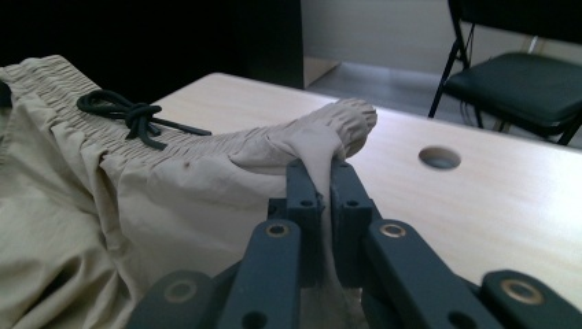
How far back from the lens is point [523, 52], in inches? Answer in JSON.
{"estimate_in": 44.1}
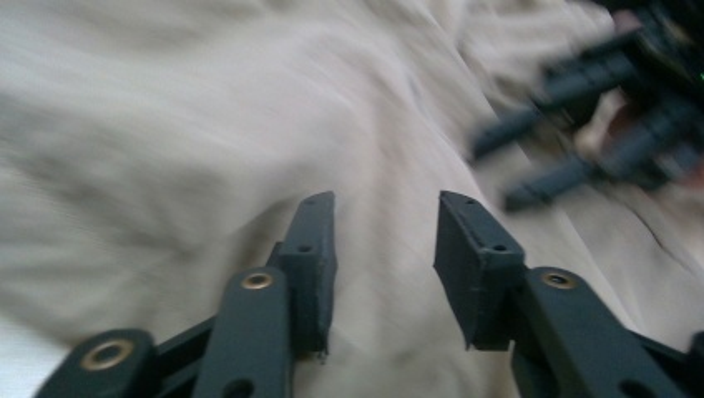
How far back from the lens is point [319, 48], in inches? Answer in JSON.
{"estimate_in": 9.2}
